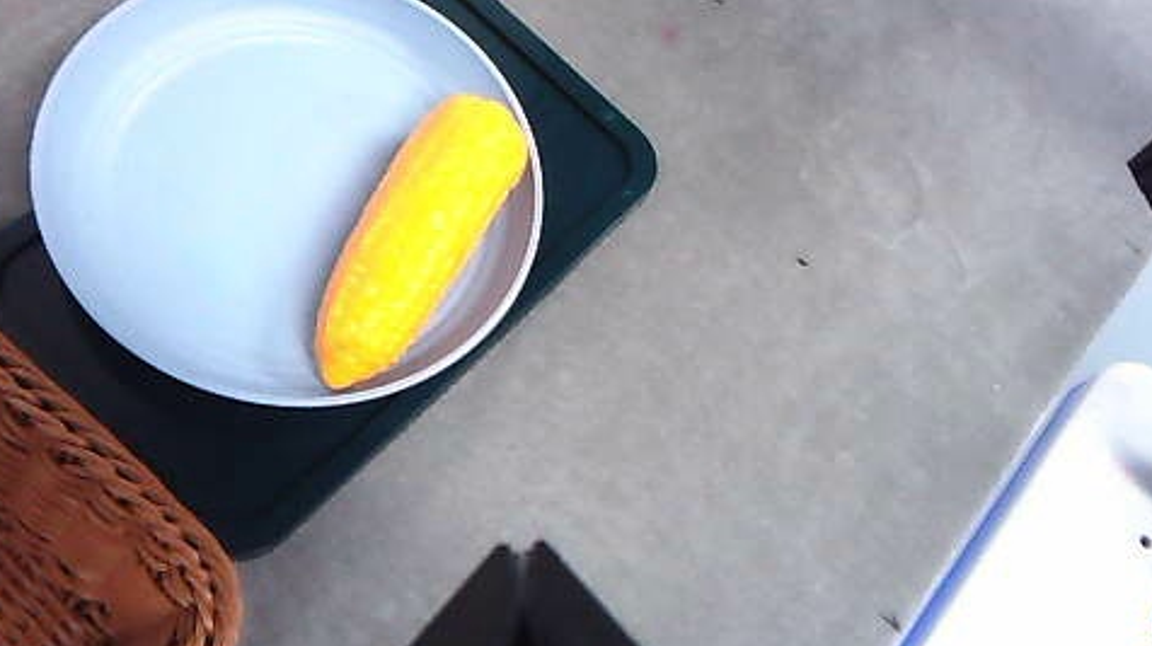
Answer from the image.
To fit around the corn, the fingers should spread 5 cm.
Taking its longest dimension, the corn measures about 14 cm.
